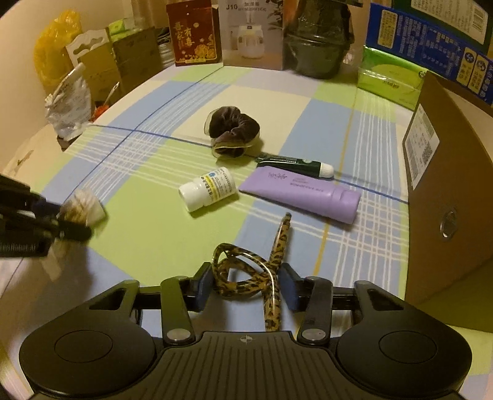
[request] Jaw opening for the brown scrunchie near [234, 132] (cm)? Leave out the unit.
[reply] 5.7
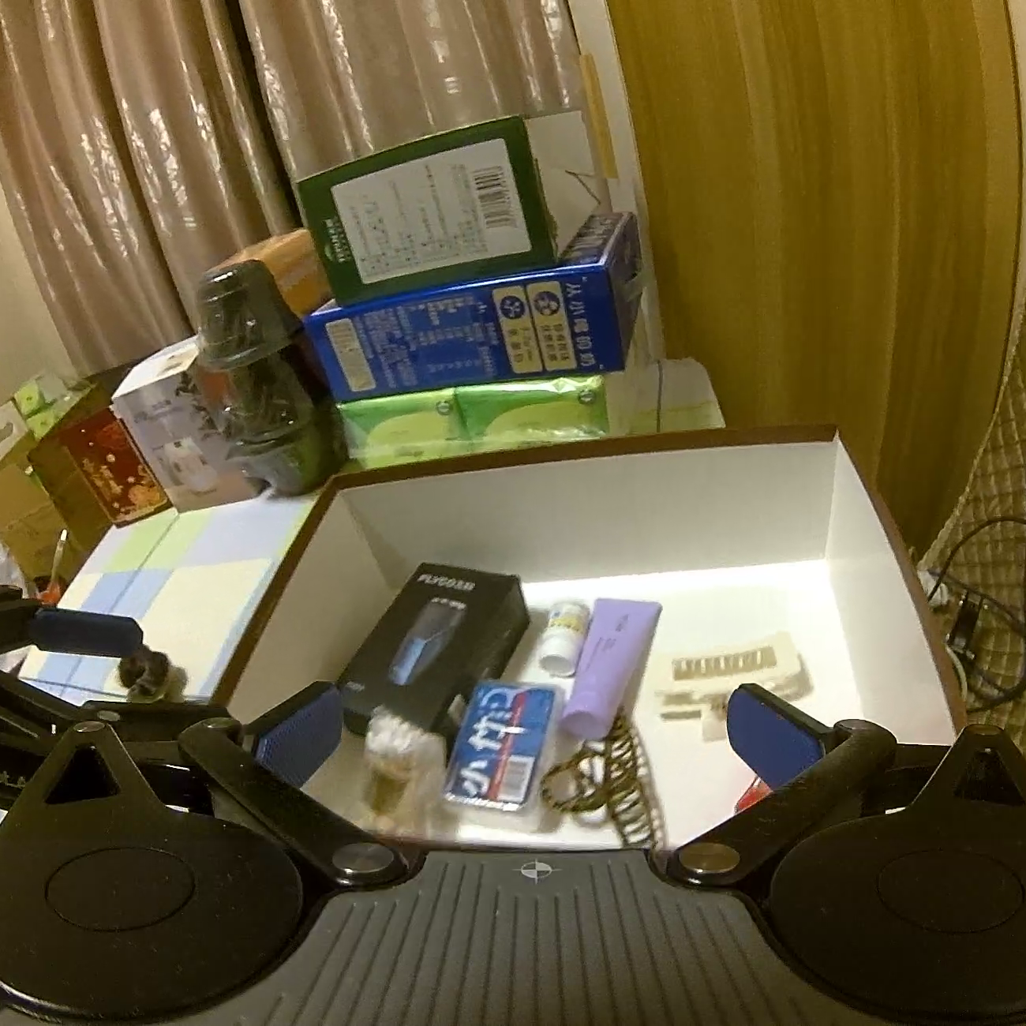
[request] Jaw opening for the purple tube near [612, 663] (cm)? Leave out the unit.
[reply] 3.4
